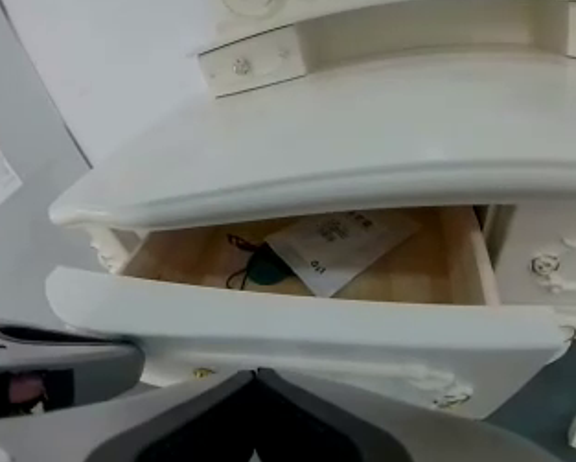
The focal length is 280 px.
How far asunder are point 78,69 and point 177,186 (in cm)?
75.4

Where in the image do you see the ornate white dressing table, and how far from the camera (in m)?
[451,140], 0.160 m

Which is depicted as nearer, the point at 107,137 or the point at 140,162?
the point at 140,162

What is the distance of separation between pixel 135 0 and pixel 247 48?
361 mm

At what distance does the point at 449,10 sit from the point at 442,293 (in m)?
0.432

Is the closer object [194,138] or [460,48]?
[194,138]

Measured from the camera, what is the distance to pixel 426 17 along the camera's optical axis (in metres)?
0.359

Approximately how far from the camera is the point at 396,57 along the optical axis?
36.7 centimetres

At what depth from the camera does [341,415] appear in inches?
2.71

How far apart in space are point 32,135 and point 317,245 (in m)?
0.946

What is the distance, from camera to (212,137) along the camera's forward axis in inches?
11.28

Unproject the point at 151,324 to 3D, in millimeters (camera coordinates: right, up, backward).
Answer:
(-82, -57, -151)

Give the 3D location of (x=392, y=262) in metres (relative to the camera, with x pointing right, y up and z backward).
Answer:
(0.104, -0.030, -0.266)

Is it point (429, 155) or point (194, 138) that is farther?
point (194, 138)

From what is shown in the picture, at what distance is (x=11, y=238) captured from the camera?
1.935ft

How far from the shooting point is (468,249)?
7.15 inches

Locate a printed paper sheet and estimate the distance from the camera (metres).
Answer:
[341, 243], 0.294 metres

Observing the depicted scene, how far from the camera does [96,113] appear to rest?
0.686m

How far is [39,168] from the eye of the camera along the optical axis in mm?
671
